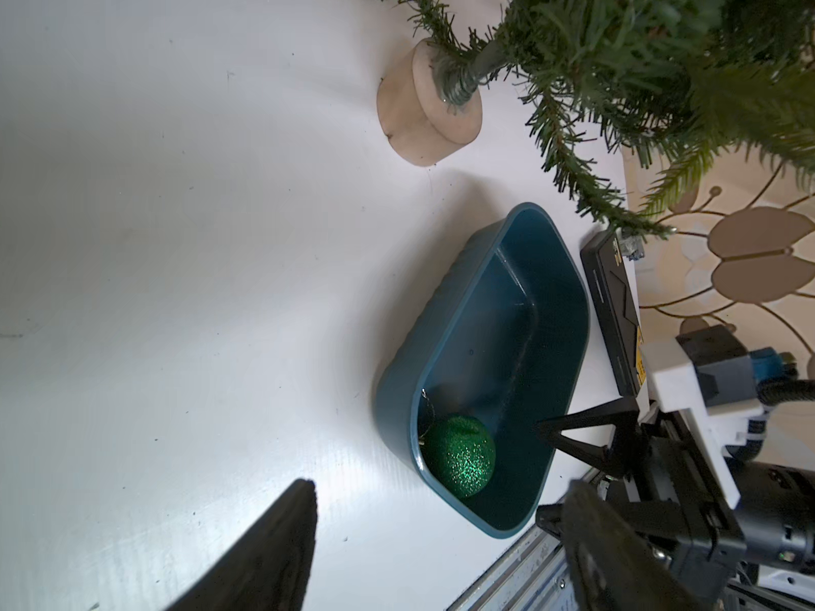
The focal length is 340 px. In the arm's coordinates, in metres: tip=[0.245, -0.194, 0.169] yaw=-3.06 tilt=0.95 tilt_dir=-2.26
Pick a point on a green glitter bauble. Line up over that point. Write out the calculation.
Green glitter bauble: pixel (457, 444)
Going straight down, the gripper lands at: (262, 426)
Gap right in the image ≈ 0.120 m
Gap up in the image ≈ -0.021 m
Image right, in the arm's axes = (cos(yaw), sin(yaw)) = (cos(-3.06), sin(-3.06)) = (-0.997, -0.082)
Image up, in the arm's axes = (-sin(yaw), cos(yaw)) = (0.082, -0.997)
Move = gap right * image right + gap up * image up = 0.120 * (-0.997, -0.082) + (-0.021) * (0.082, -0.997) = (-0.121, 0.011) m
Goal = tip + move = (0.245, -0.194) + (-0.121, 0.011) = (0.124, -0.183) m
Distance to move = sqrt((-0.121)^2 + 0.011^2) = 0.121 m
Lined up to begin with (within 0.02 m)? 0.121 >= 0.02, so no
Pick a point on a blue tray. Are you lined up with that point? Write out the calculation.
Blue tray: pixel (491, 351)
Going straight down, the gripper lands at: (262, 426)
Gap right in the image ≈ 0.211 m
Gap up in the image ≈ 0.046 m
Image right, in the arm's axes = (cos(yaw), sin(yaw)) = (cos(-3.06), sin(-3.06)) = (-0.997, -0.082)
Image up, in the arm's axes = (-sin(yaw), cos(yaw)) = (0.082, -0.997)
Move = gap right * image right + gap up * image up = 0.211 * (-0.997, -0.082) + 0.046 * (0.082, -0.997) = (-0.207, -0.063) m
Goal = tip + move = (0.245, -0.194) + (-0.207, -0.063) = (0.038, -0.257) m
Distance to move = sqrt((-0.207)^2 + (-0.063)^2) = 0.216 m
Lined up (within 0.02 m)? 0.216 >= 0.02, so no
